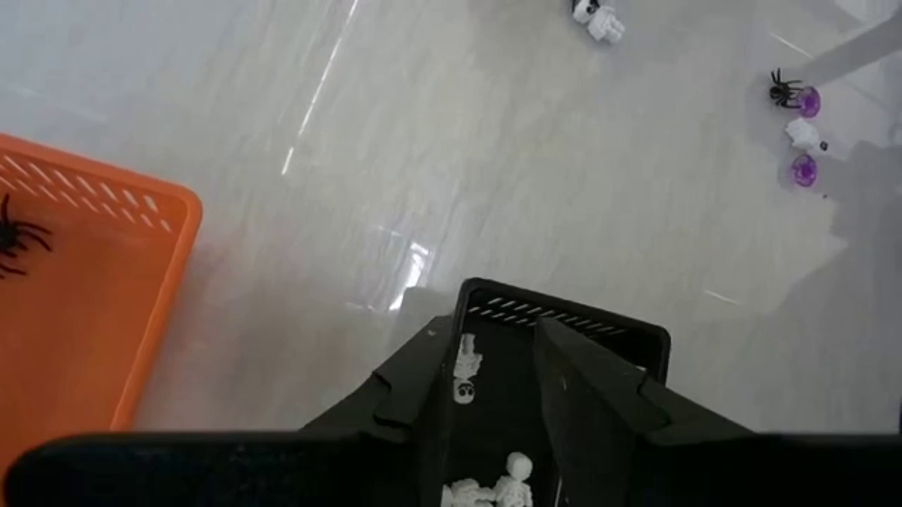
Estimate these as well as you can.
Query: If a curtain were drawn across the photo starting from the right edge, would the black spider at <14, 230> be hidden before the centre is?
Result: no
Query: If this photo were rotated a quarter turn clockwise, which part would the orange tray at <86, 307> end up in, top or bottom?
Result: top
